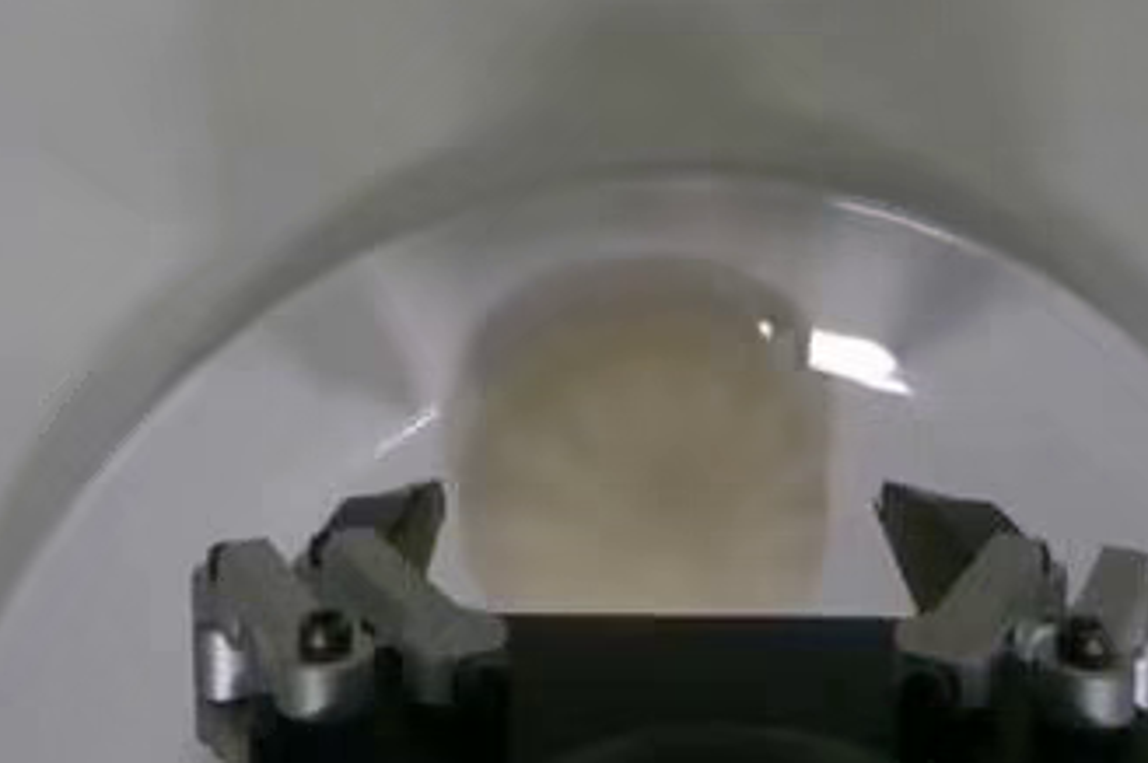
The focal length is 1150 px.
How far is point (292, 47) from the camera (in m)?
0.263
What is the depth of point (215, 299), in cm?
25.6
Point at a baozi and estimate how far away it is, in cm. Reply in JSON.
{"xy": [635, 439], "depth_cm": 25.4}
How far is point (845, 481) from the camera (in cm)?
26.2
